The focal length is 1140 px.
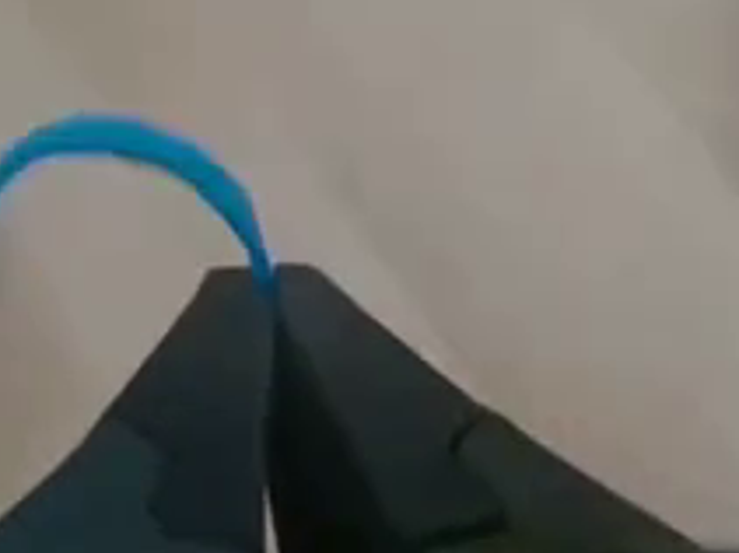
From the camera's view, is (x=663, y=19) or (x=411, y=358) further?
(x=663, y=19)

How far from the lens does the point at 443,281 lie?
0.34m

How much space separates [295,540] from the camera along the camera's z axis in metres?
0.09

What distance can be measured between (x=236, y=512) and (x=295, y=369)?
0.02 metres

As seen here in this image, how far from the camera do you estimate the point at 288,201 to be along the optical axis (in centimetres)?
34.7

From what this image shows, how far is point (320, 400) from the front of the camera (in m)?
0.08

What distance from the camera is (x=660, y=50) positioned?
346mm

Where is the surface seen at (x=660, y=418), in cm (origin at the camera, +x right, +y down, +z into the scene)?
(7.5, 3.7, 33.3)

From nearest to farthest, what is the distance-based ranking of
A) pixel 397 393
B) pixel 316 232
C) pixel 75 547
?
1. pixel 75 547
2. pixel 397 393
3. pixel 316 232

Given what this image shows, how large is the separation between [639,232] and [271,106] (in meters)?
0.11

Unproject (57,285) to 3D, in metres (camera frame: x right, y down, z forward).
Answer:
(-0.097, 0.003, 0.348)

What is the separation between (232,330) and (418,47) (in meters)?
0.27

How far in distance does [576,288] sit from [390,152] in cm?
6.5

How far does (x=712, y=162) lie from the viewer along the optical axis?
34.1 centimetres

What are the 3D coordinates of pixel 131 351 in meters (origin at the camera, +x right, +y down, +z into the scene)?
(-0.073, 0.023, 0.344)

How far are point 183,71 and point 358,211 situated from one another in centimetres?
7.1

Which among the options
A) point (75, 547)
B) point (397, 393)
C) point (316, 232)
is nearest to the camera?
point (75, 547)

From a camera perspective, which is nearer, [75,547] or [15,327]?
[75,547]

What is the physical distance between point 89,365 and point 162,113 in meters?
0.08

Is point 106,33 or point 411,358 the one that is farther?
point 106,33

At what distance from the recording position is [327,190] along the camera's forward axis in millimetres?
347

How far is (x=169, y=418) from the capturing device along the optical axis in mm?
74

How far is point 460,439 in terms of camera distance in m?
0.08
